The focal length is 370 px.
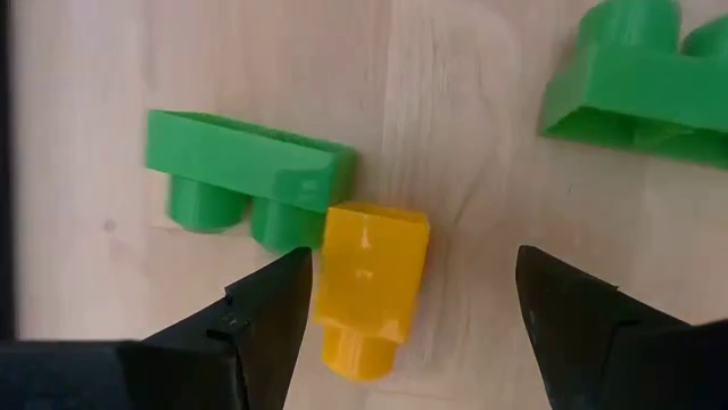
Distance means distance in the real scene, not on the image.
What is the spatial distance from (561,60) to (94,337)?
0.216 m

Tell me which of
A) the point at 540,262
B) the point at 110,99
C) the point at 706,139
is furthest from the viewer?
the point at 110,99

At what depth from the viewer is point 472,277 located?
0.136 meters

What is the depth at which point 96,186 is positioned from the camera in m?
0.151

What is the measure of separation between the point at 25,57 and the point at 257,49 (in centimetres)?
9.9

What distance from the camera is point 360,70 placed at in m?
0.134

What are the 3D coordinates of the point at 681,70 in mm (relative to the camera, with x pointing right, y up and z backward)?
(80, 35, -93)

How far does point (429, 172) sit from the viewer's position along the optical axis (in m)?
0.134

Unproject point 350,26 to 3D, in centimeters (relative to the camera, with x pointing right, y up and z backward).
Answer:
(-0.6, 6.6, -13.3)

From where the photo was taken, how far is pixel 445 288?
0.138m

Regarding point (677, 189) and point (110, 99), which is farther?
point (110, 99)

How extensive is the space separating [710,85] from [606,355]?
0.256 ft

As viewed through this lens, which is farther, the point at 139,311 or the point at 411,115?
the point at 139,311

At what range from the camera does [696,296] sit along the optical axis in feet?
0.417

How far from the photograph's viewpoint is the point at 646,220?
127 millimetres

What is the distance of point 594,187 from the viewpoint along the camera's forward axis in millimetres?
128

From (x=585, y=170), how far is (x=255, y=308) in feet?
0.388

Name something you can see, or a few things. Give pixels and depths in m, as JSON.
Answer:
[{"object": "small yellow block", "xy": [367, 285], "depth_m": 0.106}, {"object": "longer green block", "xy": [637, 84], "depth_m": 0.095}]
